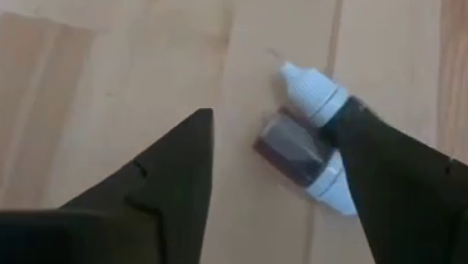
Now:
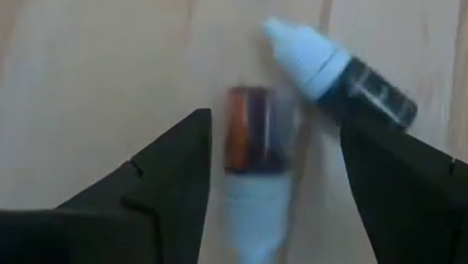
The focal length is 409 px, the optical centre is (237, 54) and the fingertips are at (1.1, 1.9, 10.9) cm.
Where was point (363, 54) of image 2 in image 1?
[360, 92]
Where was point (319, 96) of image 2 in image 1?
[323, 124]
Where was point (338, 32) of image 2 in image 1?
[341, 76]
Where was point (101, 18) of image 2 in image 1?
[148, 70]
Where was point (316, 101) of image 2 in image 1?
[321, 129]
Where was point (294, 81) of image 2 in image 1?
[303, 112]
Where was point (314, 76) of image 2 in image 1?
[319, 108]
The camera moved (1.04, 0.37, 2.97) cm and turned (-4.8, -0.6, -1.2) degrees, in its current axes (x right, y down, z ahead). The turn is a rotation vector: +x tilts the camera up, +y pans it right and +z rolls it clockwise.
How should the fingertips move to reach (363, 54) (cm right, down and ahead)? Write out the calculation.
In image 1: (360, 92)
Lens distortion: small
With the camera's turn undone = (360, 92) rotated by (4.8, 0.6, 1.2) degrees = (364, 60)
Shift in y = 60 - 54 = 6 px, too small to triangulate
Depth ≈ 13.2 cm
Right of the camera = (x - centre x) * depth / focal length = (363 - 237) * 13.2 / 409 = 4.1 cm
Down from the camera = (y - centre y) * depth / focal length = (54 - 54) * 13.2 / 409 = 0.0 cm
Offset = (right, down, depth) - fingertips = (4.1, 0.0, 13.2) - (1.1, 1.9, 10.9) = (3.0, -1.9, 2.3) cm
Would closing now pinch that exact spot? no
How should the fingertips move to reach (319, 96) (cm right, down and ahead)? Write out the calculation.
In image 1: (323, 124)
Lens distortion: small
With the camera's turn undone = (323, 124) rotated by (4.8, 0.6, 1.2) degrees = (325, 91)
Shift in x = 325 - 319 = 6 px, too small to triangulate
Depth ≈ 11.4 cm
Right of the camera = (x - centre x) * depth / focal length = (319 - 237) * 11.4 / 409 = 2.3 cm
Down from the camera = (y - centre y) * depth / focal length = (96 - 54) * 11.4 / 409 = 1.2 cm
Offset = (right, down, depth) - fingertips = (2.3, 1.2, 11.4) - (1.1, 1.9, 10.9) = (1.2, -0.7, 0.5) cm
Would closing now pinch that exact spot? maybe
